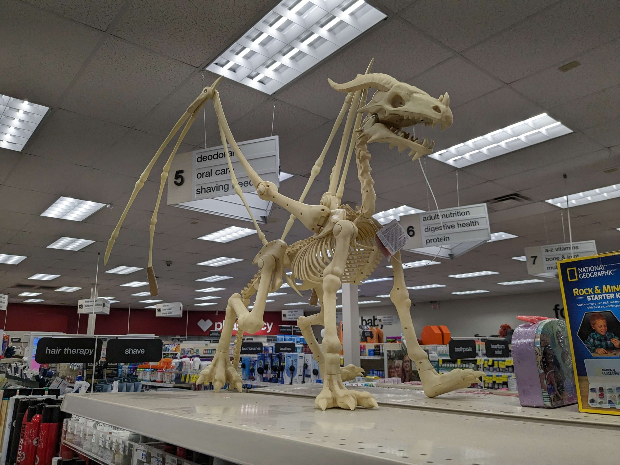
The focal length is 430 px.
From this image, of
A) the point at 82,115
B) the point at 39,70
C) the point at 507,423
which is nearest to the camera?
the point at 507,423

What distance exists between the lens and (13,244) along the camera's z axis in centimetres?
838

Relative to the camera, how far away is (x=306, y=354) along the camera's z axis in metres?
5.04

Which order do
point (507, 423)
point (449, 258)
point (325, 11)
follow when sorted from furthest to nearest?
point (449, 258), point (325, 11), point (507, 423)

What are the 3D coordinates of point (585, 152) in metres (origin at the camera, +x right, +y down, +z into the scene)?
(3.04, -0.88, 4.79)

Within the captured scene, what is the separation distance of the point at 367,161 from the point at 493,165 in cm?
364

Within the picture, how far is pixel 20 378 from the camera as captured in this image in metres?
3.93

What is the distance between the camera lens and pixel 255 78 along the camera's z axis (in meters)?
3.53

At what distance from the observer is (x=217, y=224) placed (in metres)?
7.26

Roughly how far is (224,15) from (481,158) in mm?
3347

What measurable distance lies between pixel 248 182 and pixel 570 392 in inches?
91.9

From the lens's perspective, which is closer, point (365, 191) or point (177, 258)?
point (365, 191)

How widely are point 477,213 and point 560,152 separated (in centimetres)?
112

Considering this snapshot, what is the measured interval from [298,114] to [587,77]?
7.77 feet

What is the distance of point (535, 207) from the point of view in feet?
21.7

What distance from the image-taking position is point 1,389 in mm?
3732

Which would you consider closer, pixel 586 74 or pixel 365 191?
pixel 365 191

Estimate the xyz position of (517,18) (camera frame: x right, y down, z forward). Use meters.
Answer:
(1.35, -1.39, 2.83)

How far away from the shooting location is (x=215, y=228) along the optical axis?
24.6 ft

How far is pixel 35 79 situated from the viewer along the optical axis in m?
3.39

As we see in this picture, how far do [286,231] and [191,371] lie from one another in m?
3.35

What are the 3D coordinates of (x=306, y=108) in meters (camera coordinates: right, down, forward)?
(-0.03, -1.10, 3.87)

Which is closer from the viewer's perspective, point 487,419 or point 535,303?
point 487,419
